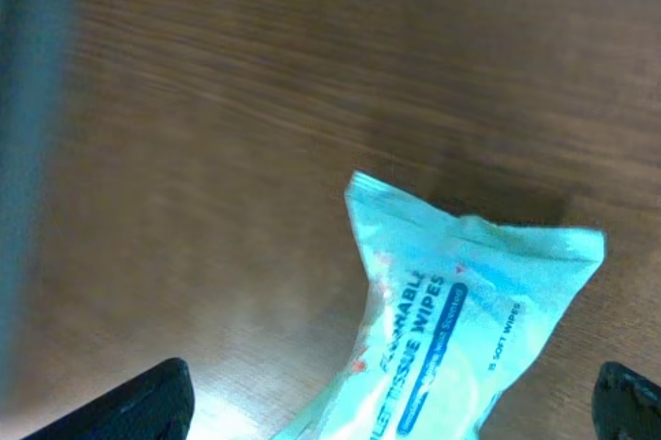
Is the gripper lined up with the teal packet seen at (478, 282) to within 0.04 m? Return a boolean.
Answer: true
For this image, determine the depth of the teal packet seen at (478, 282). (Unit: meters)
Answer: 0.133
